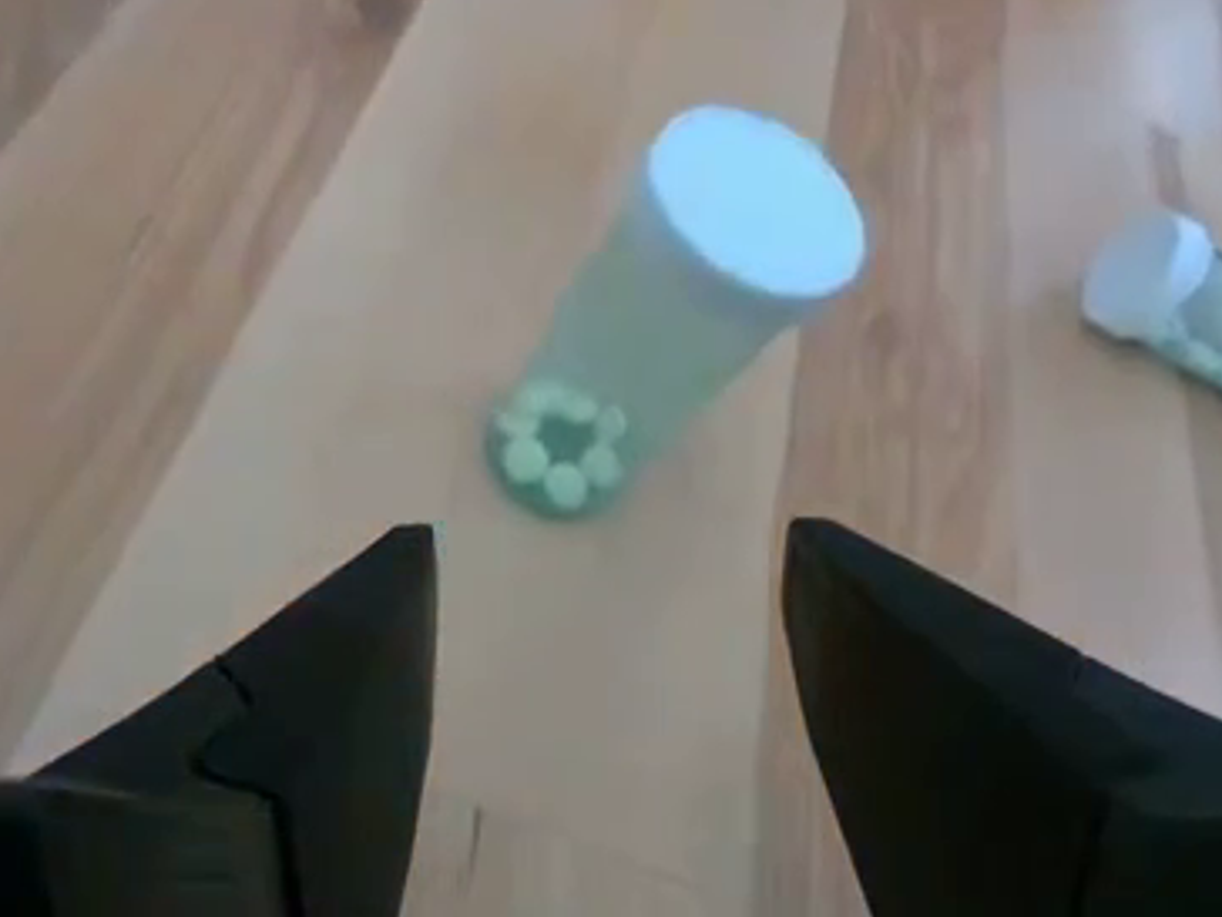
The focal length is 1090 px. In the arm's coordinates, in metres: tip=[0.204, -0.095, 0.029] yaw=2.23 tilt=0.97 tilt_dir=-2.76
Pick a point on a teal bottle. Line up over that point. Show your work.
Teal bottle: at (679, 303)
Where the gripper would land: (467, 690)
Error right in the image ≈ 0.004 m
Error up in the image ≈ 0.026 m
Image right, in the arm's axes = (cos(yaw), sin(yaw)) = (cos(2.23), sin(2.23)) = (-0.612, 0.790)
Image up, in the arm's axes = (-sin(yaw), cos(yaw)) = (-0.790, -0.612)
Move = error right · image right + error up · image up = 0.004 · (-0.612, 0.790) + 0.026 · (-0.790, -0.612) = (-0.023, -0.013) m
Target = tip + move = (0.204, -0.095) + (-0.023, -0.013) = (0.181, -0.108) m
Length of the move = √((-0.023)² + (-0.013)²) = 0.026 m
Already lined up (within 0.02 m)? 0.026 ≥ 0.02, so no
